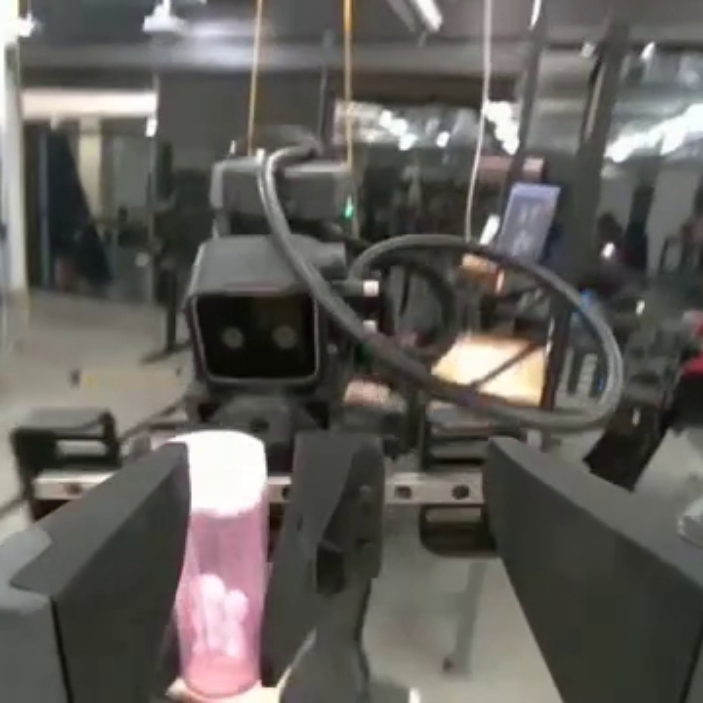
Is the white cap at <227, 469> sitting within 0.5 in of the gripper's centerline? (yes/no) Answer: no
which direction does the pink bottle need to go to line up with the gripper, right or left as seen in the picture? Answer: right
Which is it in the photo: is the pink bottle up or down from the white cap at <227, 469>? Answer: down
